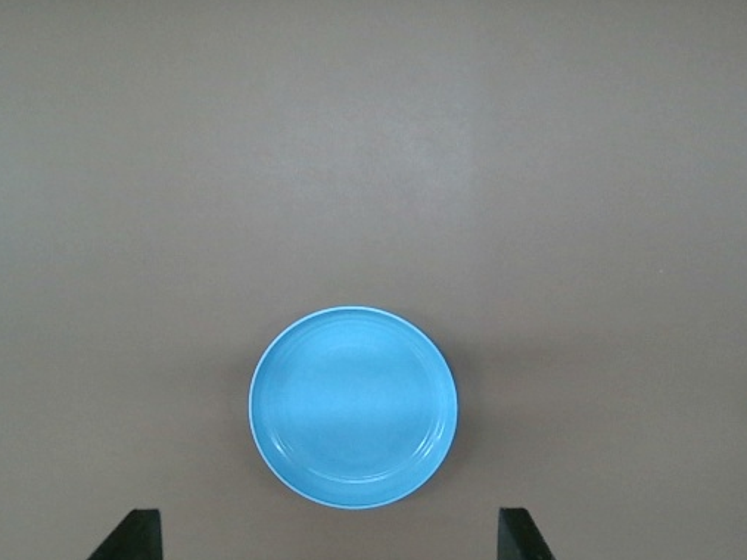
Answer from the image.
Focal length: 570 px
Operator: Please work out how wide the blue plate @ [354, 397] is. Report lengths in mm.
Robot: Around 196 millimeters.
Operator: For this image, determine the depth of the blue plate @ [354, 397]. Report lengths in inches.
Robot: Around 21.9 inches.
